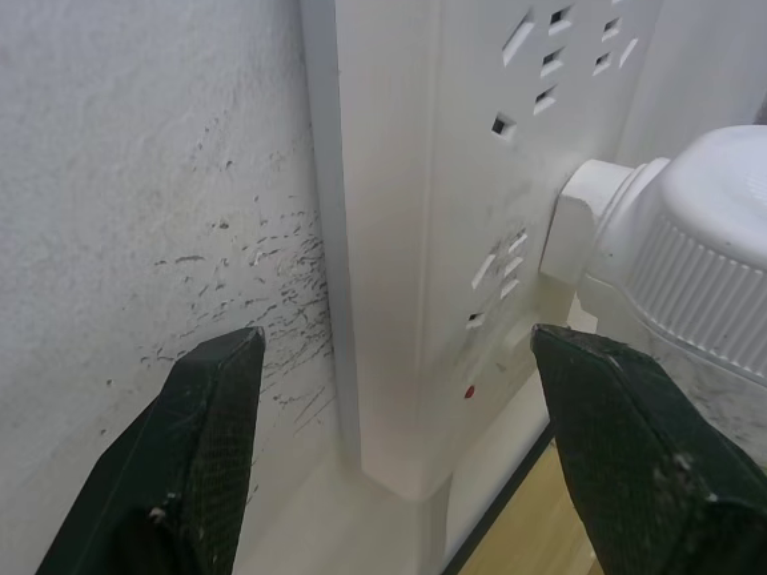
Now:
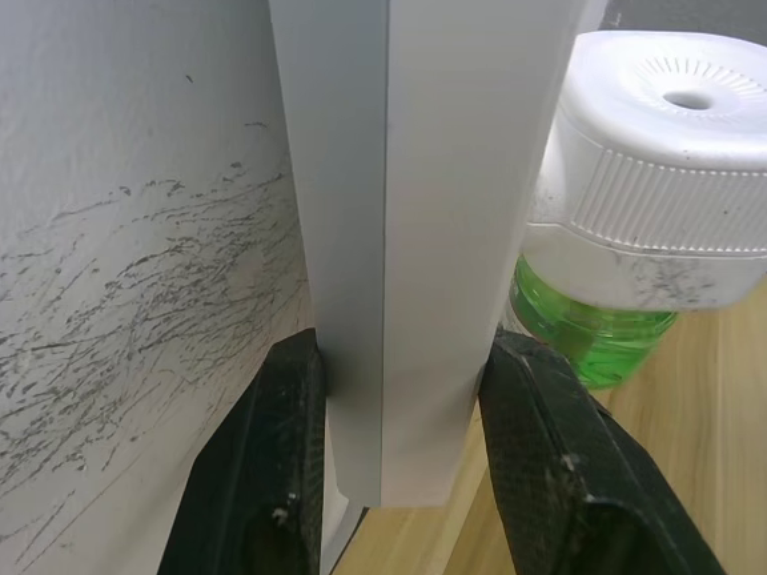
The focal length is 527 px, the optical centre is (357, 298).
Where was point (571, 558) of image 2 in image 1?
on the gripper
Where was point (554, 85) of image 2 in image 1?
moved
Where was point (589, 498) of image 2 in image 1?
on the gripper
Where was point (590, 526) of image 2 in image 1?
on the gripper
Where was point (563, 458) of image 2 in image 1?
on the gripper
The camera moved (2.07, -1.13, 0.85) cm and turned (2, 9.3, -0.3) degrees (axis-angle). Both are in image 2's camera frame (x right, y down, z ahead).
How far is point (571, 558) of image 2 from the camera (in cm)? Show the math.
Same point in image 1: it moves with the camera, so can't triangulate
Estimated depth ≈ 6.2 cm
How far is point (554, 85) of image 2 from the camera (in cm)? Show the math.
Same point in image 1: it moved, so can't triangulate
Estimated depth ≈ 5.6 cm
